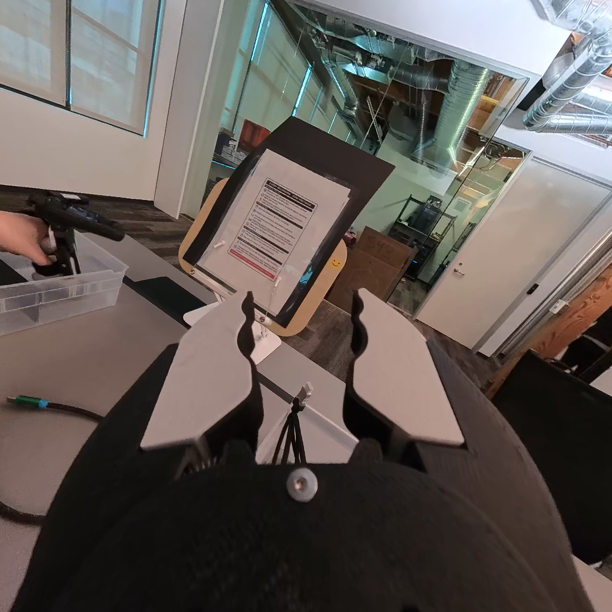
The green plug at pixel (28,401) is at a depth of 337 mm.
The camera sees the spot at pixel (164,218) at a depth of 3128 mm.
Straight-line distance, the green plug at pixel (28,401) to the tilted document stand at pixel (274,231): 453 mm.
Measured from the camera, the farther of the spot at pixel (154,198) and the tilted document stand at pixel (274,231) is the spot at pixel (154,198).
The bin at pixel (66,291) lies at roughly 451 mm from the camera.
